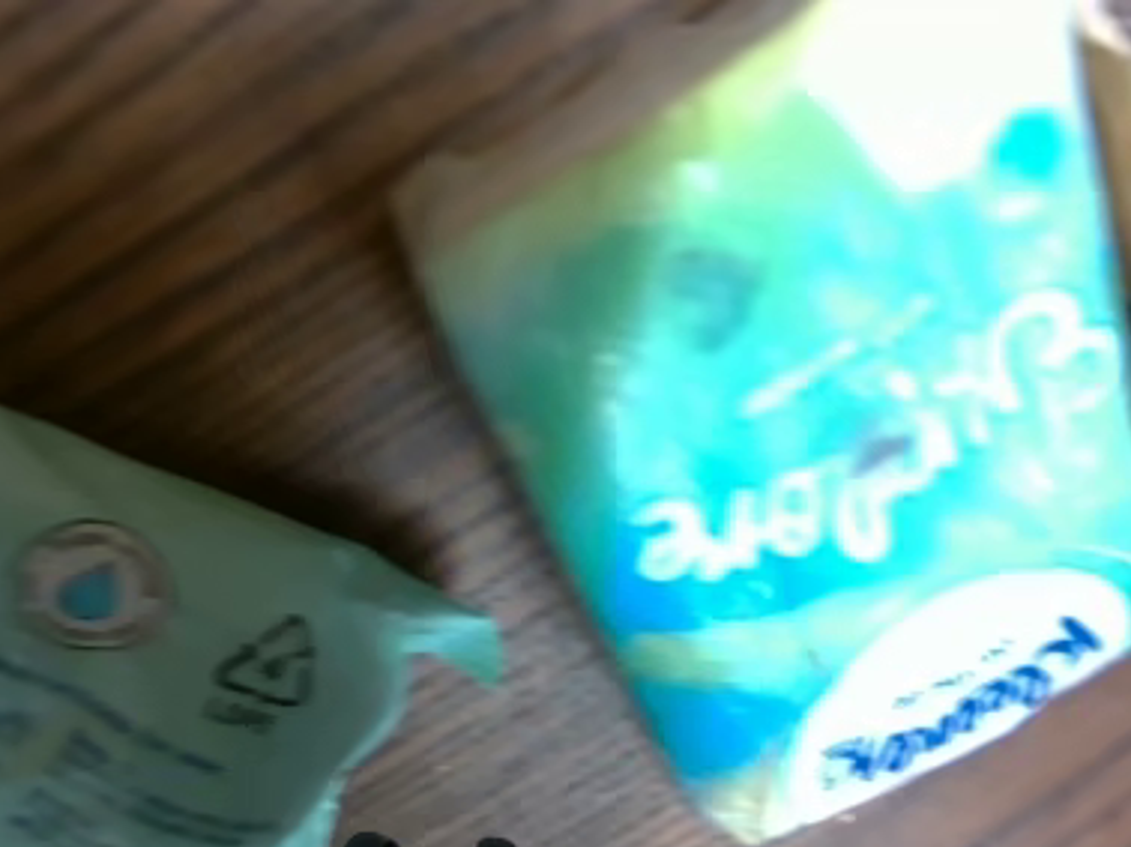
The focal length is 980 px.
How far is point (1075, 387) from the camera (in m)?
0.079
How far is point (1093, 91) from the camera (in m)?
0.076
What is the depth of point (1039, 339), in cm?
7.7
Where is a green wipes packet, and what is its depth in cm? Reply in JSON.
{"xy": [767, 270], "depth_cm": 7.2}
